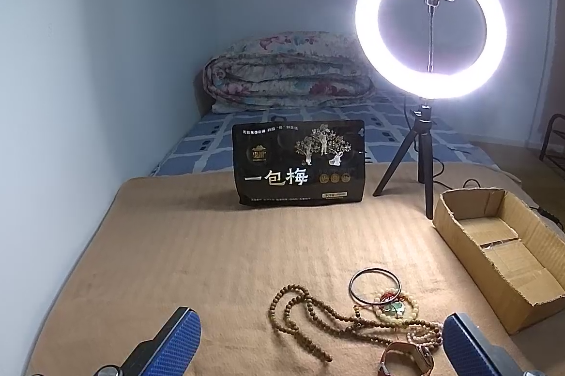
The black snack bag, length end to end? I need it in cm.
~23.6 centimeters

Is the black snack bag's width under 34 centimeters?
Yes

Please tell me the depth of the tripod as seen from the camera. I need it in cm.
~49.3 centimeters

